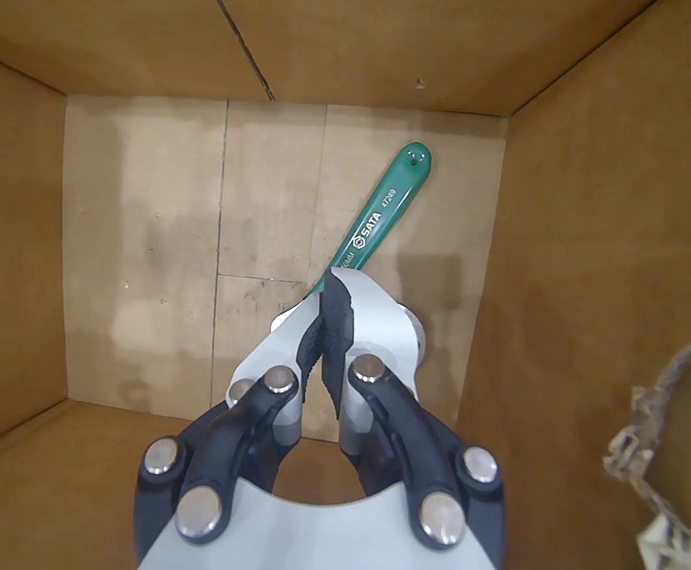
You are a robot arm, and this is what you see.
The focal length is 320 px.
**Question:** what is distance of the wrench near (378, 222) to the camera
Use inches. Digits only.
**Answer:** 7.6

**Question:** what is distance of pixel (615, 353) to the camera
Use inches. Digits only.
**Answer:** 3.9

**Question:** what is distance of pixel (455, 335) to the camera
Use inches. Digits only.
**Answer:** 8.3

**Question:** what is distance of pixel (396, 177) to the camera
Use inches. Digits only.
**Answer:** 7.5

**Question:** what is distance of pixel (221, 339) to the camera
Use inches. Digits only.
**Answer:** 8.5

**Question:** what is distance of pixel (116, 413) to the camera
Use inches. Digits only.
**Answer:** 8.6

